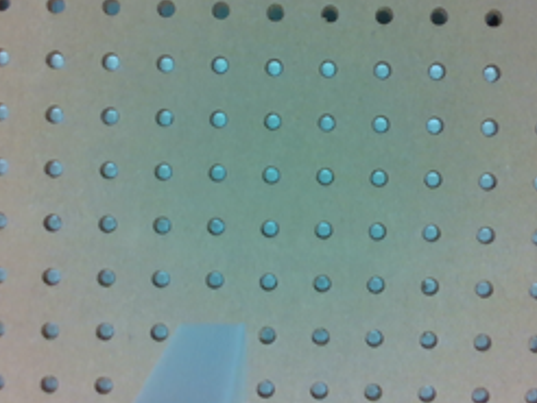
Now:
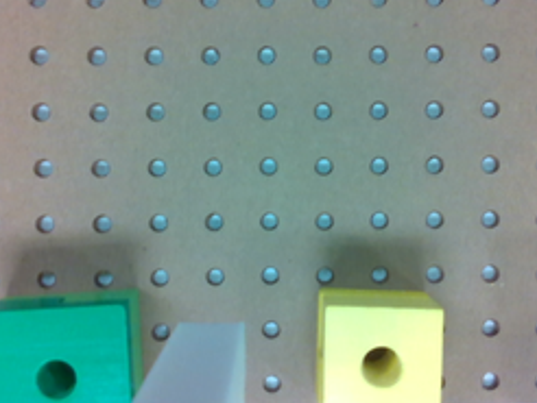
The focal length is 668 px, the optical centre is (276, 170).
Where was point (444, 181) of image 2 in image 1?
out of view
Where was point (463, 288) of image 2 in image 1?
out of view
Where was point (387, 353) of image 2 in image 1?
out of view
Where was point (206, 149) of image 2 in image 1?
out of view
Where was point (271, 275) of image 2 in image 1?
out of view
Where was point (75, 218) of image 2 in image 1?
out of view
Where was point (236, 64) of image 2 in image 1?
[398, 402]
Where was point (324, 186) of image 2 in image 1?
out of view
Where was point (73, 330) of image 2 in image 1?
out of view
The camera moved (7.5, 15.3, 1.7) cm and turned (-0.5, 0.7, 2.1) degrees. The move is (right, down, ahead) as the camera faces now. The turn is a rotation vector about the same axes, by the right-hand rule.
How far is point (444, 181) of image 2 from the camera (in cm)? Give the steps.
Match in image 1: out of view, so can't triangulate
Estimated depth ≈ 30.7 cm
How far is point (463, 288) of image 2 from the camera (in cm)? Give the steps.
Match in image 1: out of view, so can't triangulate
Estimated depth ≈ 30.9 cm
